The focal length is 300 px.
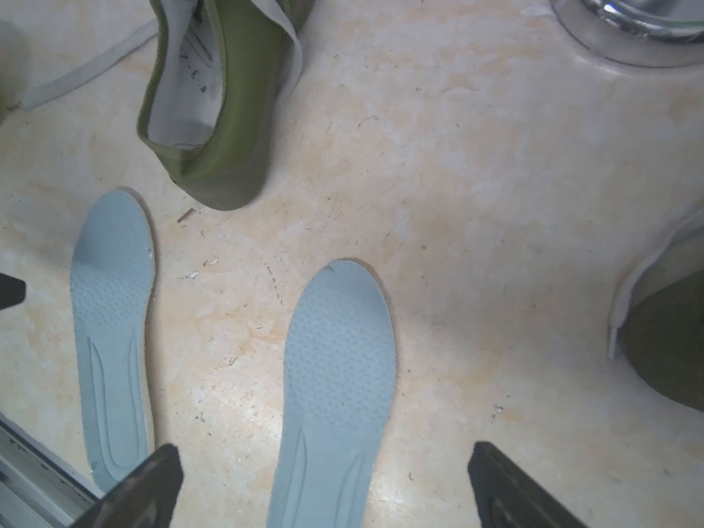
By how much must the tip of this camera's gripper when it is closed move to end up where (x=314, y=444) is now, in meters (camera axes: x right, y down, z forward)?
(-0.021, 0.069, 0.118)

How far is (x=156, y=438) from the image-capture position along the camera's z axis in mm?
227

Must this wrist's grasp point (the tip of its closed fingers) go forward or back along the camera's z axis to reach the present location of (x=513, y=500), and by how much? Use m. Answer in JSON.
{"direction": "back", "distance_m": 0.019}

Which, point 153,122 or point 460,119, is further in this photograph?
point 460,119

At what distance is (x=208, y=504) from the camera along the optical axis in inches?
8.48

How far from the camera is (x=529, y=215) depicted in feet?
0.706

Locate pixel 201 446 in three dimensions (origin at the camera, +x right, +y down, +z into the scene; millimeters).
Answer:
(-121, 136, 221)

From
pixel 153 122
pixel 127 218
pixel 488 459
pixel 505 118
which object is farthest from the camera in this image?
pixel 127 218

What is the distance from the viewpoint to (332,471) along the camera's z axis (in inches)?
8.05

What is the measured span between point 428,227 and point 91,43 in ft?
1.214

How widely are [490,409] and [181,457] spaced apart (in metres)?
0.237

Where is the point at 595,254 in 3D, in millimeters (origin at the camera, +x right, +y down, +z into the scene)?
(157, -5, 207)

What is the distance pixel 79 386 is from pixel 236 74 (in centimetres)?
28.0

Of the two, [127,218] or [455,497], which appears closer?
[455,497]

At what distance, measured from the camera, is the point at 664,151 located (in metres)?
0.211

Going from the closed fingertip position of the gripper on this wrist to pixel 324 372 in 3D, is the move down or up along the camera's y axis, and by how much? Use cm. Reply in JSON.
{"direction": "down", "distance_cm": 2.1}

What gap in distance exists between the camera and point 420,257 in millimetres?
220

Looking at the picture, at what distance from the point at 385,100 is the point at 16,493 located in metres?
0.446

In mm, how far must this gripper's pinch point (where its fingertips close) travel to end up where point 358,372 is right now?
121

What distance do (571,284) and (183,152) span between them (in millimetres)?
264

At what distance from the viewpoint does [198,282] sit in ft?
0.784

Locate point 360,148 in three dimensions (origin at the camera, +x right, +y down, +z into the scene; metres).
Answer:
(0.005, -0.084, 0.236)

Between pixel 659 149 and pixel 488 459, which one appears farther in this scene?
pixel 659 149

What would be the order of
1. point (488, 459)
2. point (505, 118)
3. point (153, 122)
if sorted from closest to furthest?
1. point (488, 459)
2. point (153, 122)
3. point (505, 118)

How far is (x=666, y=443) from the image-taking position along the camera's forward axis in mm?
190

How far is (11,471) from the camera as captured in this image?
233 millimetres

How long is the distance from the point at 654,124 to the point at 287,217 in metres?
0.253
